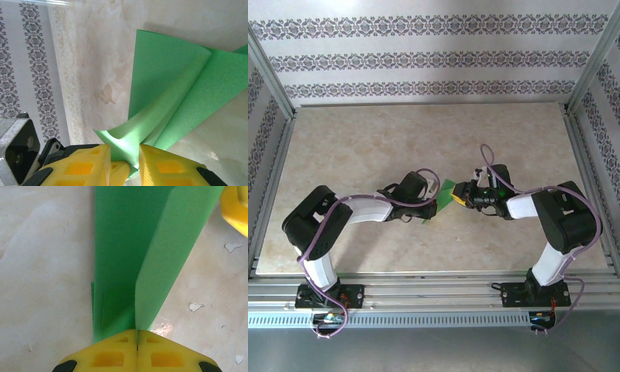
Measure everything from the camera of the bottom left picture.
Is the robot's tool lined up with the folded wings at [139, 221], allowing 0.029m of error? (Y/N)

N.

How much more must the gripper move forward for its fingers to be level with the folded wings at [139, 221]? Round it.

3cm.

